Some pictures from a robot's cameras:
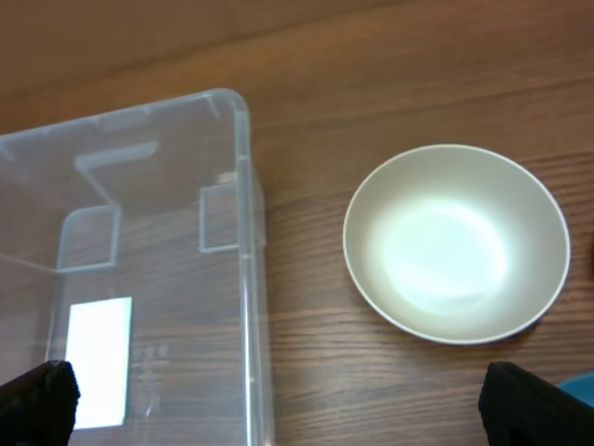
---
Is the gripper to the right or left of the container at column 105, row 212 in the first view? right
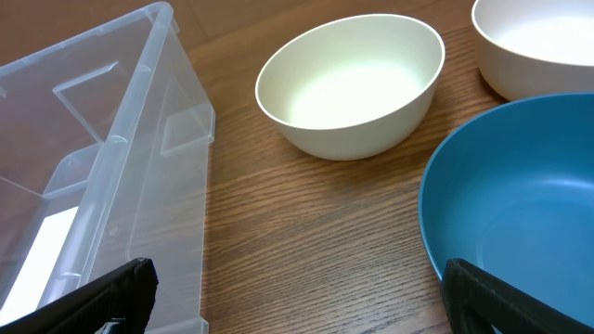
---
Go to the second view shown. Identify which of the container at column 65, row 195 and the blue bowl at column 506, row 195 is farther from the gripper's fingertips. container
